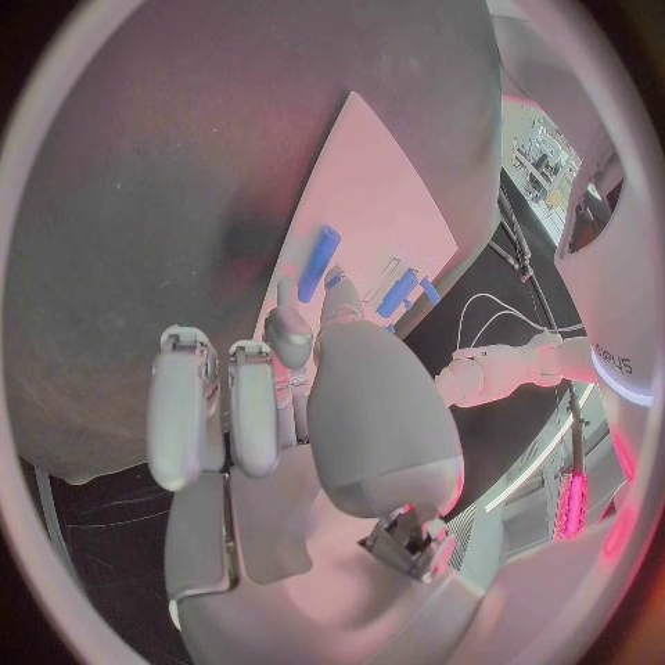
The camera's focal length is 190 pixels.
Of pixel 363,136 and the small blue peg at pixel 320,258, which is a longer way from the camera?
small blue peg at pixel 320,258
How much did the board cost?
Can't tell from the photo.
Camera distance of pixel 430,190? Measure in m.
0.150
Say the depth of pixel 338,194. Measure in m.
0.107
Depth estimate for pixel 446,214, please. Measure in m.
0.200
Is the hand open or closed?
Partly closed, with fingers curled.
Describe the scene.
A grey robotic hand reaches over a dark, rounded tabletop toward a pale board with several blue pieces on it. Another robot arm and part of a light-coloured robot body are on the right, with a cluttered room beyond. The view is circular and has a pinkish tint.
